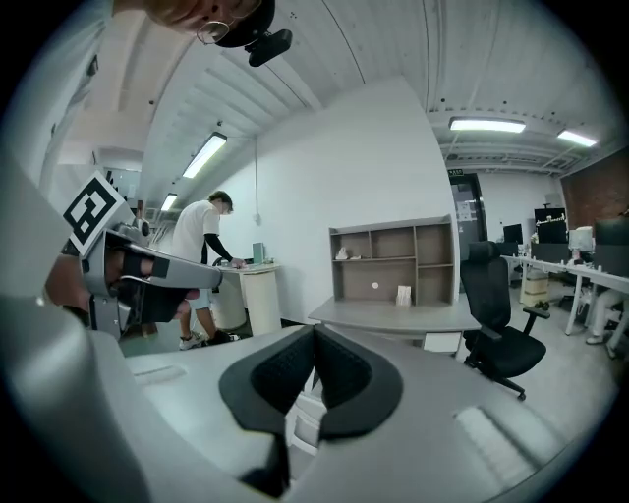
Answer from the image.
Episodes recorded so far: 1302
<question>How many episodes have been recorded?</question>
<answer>1302 episodes have been recorded so far.</answer>
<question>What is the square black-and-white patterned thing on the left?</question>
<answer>A fiducial marker</answer>
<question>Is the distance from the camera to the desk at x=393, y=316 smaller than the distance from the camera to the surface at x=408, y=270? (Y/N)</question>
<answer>Y</answer>
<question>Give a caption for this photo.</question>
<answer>A gripper's view of an office with a shelved desk and a person working in the background.</answer>
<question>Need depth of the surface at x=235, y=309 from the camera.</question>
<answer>1.59 meters</answer>
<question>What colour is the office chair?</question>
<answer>Black</answer>
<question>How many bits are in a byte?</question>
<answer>Eight</answer>
